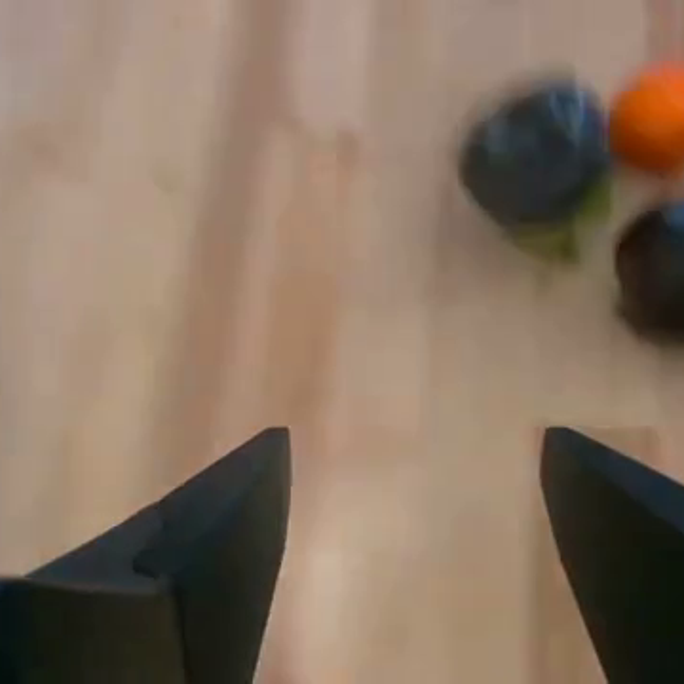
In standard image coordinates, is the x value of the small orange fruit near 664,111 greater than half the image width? yes
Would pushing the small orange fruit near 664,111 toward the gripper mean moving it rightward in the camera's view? no
